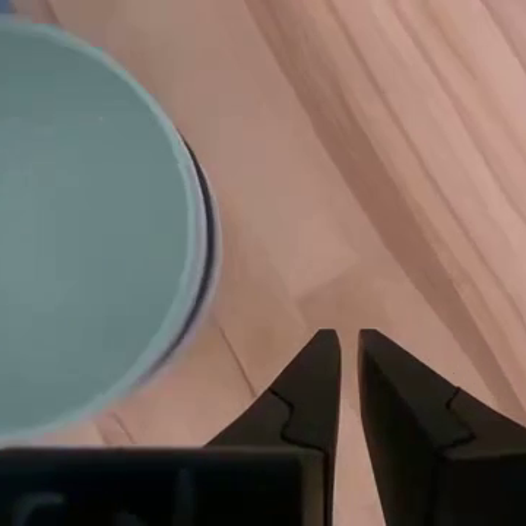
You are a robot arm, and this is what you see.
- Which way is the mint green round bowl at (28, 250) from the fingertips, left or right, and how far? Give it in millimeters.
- 118 millimeters left
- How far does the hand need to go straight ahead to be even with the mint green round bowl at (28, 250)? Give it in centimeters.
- approx. 7.4 centimeters
